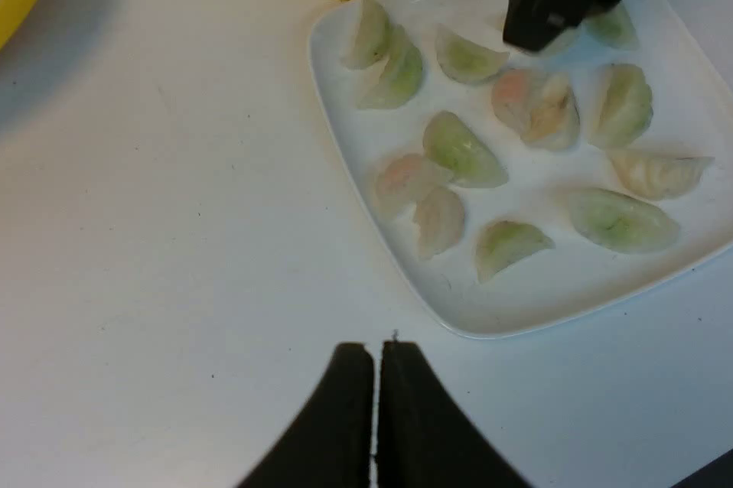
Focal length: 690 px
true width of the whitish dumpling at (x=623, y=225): 31 millimetres.
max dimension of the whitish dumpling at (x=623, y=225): 64 millimetres.
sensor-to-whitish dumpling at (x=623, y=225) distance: 388 millimetres.
